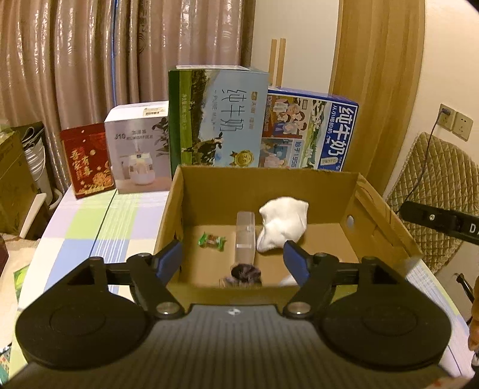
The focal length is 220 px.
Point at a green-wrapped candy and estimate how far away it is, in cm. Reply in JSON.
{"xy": [213, 240], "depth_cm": 39.3}
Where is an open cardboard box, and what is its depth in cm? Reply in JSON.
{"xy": [386, 215], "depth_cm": 29.9}
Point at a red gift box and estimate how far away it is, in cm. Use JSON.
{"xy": [86, 159], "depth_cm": 41.6}
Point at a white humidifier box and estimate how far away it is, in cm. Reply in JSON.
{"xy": [138, 150], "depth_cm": 43.5}
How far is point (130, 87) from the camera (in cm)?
111.8
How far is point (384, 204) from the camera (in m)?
0.306
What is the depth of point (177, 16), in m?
0.962
